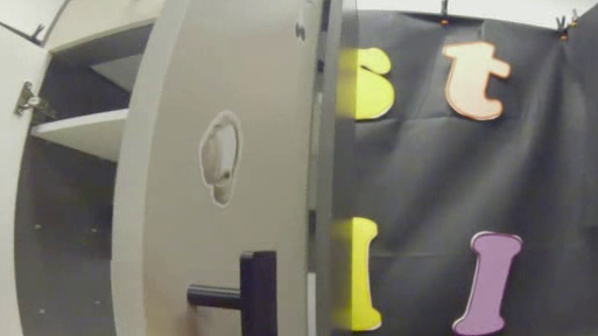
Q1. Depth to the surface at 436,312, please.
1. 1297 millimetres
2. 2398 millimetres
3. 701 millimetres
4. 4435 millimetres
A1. 3

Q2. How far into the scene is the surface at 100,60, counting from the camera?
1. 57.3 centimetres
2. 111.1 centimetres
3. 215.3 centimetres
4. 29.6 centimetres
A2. 1

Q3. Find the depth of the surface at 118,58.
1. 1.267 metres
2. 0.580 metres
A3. 2

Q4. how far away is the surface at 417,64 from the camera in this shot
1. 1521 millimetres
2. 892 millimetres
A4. 2

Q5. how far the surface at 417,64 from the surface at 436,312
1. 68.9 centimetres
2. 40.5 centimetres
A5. 1

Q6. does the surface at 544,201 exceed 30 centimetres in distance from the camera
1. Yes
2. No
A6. 1

